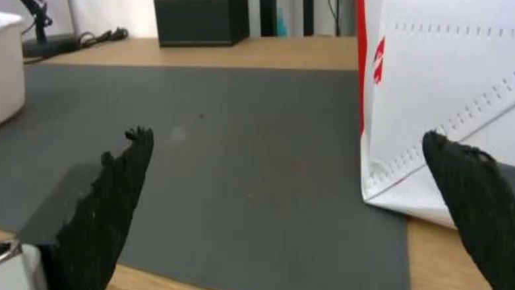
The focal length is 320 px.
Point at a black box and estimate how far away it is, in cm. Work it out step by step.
Pixel: (196, 16)
Endpoints: (157, 21), (248, 15)
Size in the image = √((248 − 157)² + (21 − 15)²) = 91 px
True size ≈ 22.7 cm
Distance = focal length × true size ÷ size in the image = 320 × 22.7 ÷ 91 = 79.8 cm
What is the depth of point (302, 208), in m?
0.259
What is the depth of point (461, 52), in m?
0.181
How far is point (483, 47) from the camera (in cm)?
17.4
